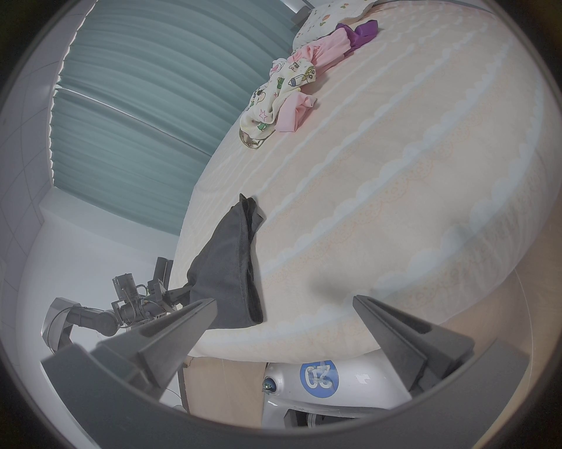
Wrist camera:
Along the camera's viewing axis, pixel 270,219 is 23 cm out.
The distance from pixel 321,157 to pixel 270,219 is 11 cm.
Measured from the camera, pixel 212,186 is 65 cm away.
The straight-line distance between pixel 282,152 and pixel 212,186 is 50 cm.
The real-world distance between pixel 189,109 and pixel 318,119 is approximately 162 cm.
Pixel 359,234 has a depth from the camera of 12 cm.
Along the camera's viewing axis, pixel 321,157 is 19 cm out.
